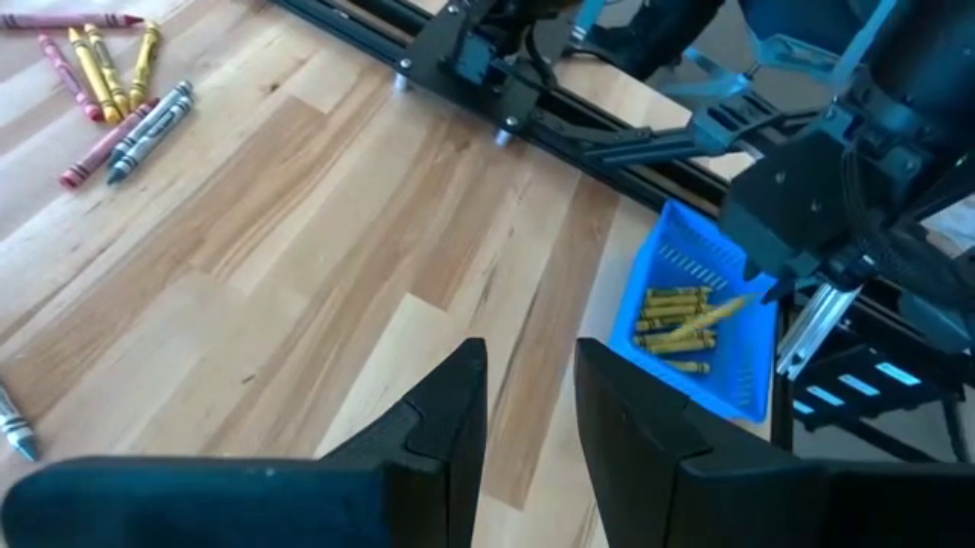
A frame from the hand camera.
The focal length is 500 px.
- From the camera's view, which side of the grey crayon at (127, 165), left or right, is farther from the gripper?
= left
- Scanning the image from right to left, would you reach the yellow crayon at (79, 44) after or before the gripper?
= after
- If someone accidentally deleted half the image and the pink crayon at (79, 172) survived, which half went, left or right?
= right
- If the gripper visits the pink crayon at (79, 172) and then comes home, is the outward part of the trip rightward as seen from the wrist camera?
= no
